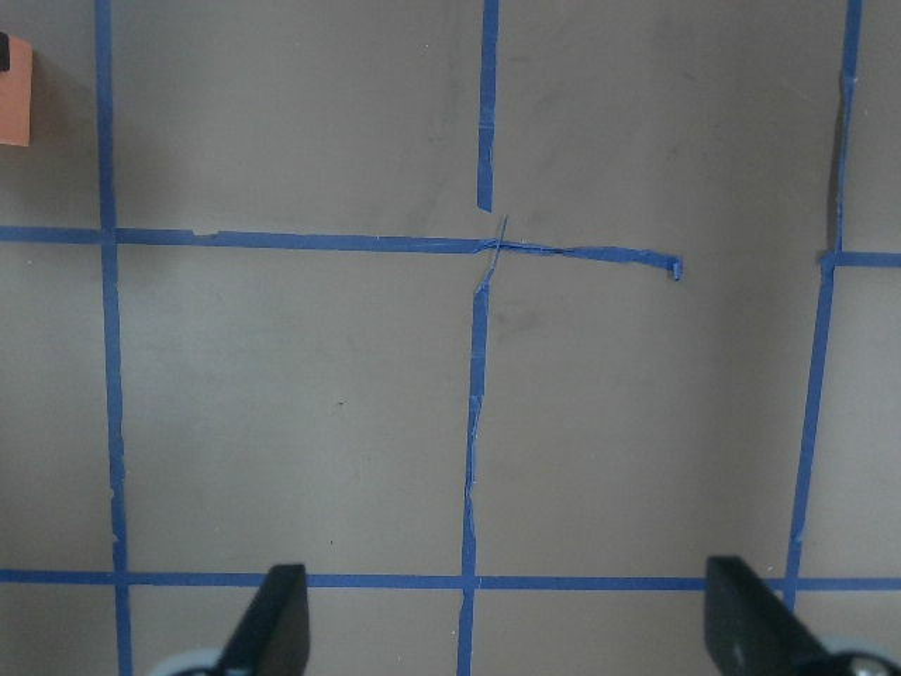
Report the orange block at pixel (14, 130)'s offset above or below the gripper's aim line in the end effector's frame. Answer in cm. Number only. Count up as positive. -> 15.8
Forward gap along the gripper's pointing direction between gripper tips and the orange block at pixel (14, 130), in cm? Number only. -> 23.7
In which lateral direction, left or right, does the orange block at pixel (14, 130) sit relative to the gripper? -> left
